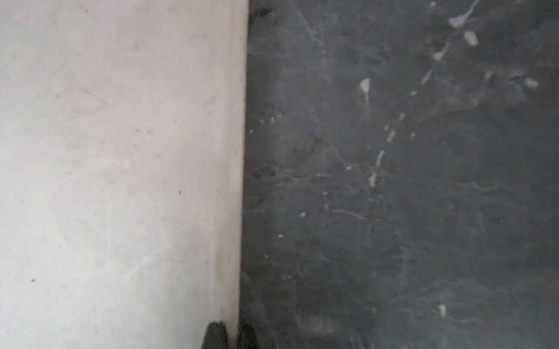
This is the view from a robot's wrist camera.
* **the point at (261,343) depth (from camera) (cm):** 10.5
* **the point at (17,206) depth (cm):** 8.7
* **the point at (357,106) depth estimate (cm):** 9.8
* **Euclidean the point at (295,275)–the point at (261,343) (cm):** 2.4
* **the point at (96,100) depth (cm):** 8.7
